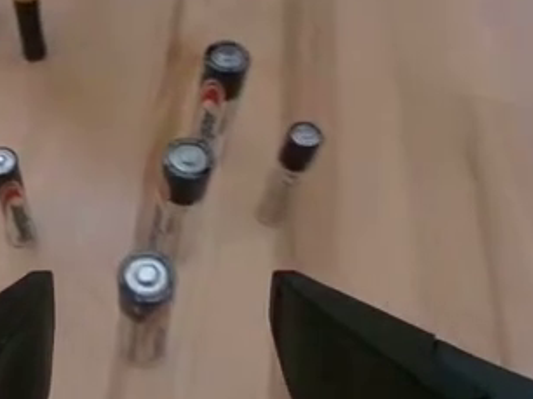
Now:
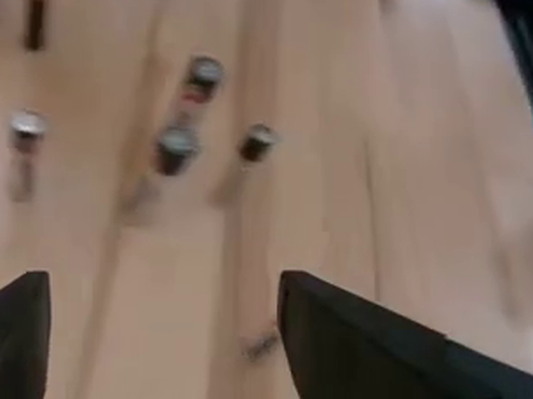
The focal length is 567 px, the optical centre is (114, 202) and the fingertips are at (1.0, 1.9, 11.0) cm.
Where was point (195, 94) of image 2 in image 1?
[216, 92]
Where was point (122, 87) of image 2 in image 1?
[140, 89]
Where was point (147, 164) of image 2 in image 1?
[158, 191]
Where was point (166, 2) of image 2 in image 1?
out of view
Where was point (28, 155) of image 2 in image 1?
[10, 198]
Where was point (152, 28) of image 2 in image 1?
[176, 10]
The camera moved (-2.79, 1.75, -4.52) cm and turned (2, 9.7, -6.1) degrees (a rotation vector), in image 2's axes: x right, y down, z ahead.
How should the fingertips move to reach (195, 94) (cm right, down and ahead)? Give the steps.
Same point in image 1: (216, 92)
Lens distortion: small
With the camera's turn undone = (216, 92) rotated by (-2, -9.7, 6.1) degrees = (129, 120)
Parallax in x = 129 - 195 = -66 px
Pixels from centre = 129 - 114 = 15 px
Depth = (focal length · move right - pixels from centre · move ahead) / parallax = (567 · (-2.79) - 15 · (-4.52)) / (-66) = (-1581.93 - (-67.8)) / (-66) = -1514.13 / (-66) = 22.9 cm
Right of the camera = (x - centre x) · depth / focal length = (195 - 114) · 22.9 / 567 = 3.3 cm
Down from the camera = (y - centre y) · depth / focal length = (94 - 202) · 22.9 / 567 = -4.4 cm
From the fingertips = (right, down, depth) - fingertips = (3.3, -4.4, 22.9) - (1.0, 1.9, 11.0) = (2.3, -6.3, 11.9) cm
Between the fingers? no
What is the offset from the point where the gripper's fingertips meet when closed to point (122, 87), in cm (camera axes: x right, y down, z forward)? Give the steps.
Same point in image 1: (140, 89)
Lens distortion: small
With the camera's turn undone = (140, 89) rotated by (-2, -9.7, 6.1) degrees = (55, 107)
Parallax in x = 55 - 122 = -67 px
Pixels from centre = 55 - 114 = -59 px
Depth = (focal length · move right - pixels from centre · move ahead) / parallax = (567 · (-2.79) - (-59) · (-4.52)) / (-67) = (-1581.93 - 266.68) / (-67) = -1848.61 / (-67) = 27.6 cm
Right of the camera = (x - centre x) · depth / focal length = (122 - 114) · 27.6 / 567 = 0.4 cm
Down from the camera = (y - centre y) · depth / focal length = (87 - 202) · 27.6 / 567 = -5.6 cm
From the fingertips = (right, down, depth) - fingertips = (0.4, -5.6, 27.6) - (1.0, 1.9, 11.0) = (-0.6, -7.5, 16.6) cm
Between the fingers? no
